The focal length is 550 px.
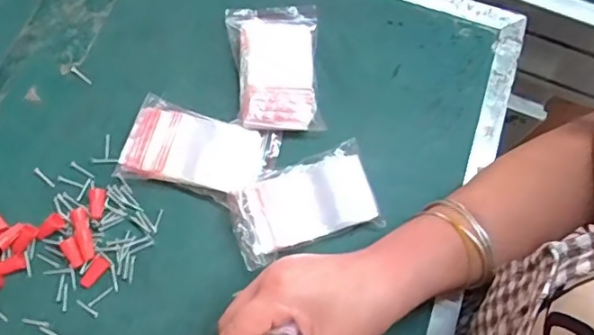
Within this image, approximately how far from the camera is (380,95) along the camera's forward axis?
18.17 inches

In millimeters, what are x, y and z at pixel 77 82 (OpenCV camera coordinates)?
(-183, -71, 457)

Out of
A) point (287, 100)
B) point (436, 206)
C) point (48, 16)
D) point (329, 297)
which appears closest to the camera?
point (329, 297)

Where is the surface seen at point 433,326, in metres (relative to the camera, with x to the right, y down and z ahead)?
(0.102, 0.119, 0.411)

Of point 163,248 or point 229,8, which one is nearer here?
point 163,248

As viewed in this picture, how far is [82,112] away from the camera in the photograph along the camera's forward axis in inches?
17.67

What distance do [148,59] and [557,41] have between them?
38.0 cm

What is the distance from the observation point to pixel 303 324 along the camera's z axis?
0.329m

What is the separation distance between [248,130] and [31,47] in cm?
20.4

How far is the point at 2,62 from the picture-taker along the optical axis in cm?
46.0

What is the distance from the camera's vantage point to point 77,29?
0.472 m

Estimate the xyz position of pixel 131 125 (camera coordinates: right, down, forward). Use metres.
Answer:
(-0.134, -0.034, 0.444)

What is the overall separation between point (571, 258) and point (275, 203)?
0.208m

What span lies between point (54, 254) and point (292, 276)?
19.5 centimetres

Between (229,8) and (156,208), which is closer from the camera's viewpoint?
(156,208)

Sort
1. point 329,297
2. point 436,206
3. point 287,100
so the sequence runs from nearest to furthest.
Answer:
point 329,297
point 436,206
point 287,100

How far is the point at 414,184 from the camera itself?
0.434m

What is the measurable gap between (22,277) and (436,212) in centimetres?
30.7

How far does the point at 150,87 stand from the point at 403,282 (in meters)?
0.256

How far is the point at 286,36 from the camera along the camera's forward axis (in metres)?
0.465

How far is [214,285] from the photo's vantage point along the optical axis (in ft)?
1.326

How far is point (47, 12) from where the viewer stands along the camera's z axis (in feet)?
1.564

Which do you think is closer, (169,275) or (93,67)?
(169,275)
